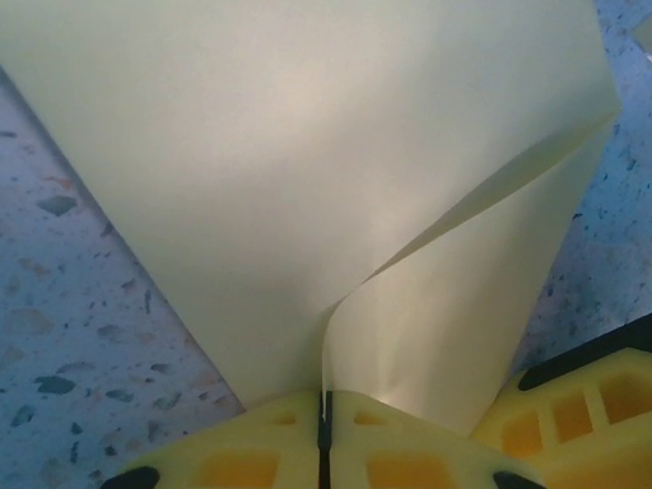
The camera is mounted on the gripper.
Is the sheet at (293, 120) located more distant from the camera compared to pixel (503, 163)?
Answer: no
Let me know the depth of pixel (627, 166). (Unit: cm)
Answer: Around 11.9 cm.
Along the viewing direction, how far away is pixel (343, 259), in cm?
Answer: About 8.8 cm.
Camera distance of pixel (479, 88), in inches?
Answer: Estimated at 3.6 in.
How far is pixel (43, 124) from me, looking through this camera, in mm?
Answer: It's roughly 62 mm from the lens.
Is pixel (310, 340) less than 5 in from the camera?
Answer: yes
